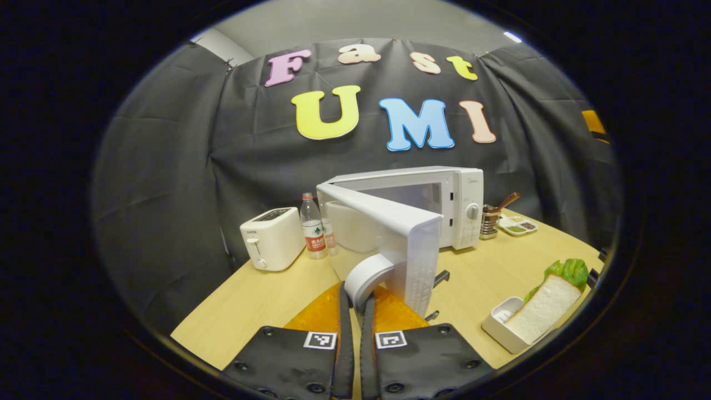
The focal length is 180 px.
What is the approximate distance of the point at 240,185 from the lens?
76.3 cm

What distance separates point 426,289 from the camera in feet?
0.398

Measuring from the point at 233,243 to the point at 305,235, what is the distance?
23.43 inches

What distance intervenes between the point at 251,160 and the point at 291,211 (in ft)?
1.367

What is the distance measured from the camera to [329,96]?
73.9 cm

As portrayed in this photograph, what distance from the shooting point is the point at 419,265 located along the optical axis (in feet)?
0.362

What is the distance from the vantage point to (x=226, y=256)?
72.6 centimetres

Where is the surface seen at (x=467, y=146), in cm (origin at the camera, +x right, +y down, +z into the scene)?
(59.0, -33.7, 75.7)

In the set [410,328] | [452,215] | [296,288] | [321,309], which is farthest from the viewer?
[452,215]

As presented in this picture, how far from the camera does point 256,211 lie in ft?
2.635

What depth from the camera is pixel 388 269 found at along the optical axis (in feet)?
0.393

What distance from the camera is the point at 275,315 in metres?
0.298

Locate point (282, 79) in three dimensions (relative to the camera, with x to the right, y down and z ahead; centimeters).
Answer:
(-42.2, -81.6, 72.1)

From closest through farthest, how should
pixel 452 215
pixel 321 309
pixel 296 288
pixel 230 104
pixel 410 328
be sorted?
1. pixel 410 328
2. pixel 321 309
3. pixel 296 288
4. pixel 452 215
5. pixel 230 104

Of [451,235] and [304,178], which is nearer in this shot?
[451,235]

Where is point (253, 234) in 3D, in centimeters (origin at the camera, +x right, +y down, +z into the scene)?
(-30.2, 10.4, 45.8)

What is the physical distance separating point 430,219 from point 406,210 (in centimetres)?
2.5

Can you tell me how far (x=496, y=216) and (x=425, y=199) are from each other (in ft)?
0.927

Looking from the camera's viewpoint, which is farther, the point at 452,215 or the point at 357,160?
the point at 357,160

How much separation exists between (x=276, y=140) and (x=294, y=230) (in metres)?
0.506

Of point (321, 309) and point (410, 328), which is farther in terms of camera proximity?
point (321, 309)

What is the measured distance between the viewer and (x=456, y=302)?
274 mm

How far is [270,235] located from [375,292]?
441 mm
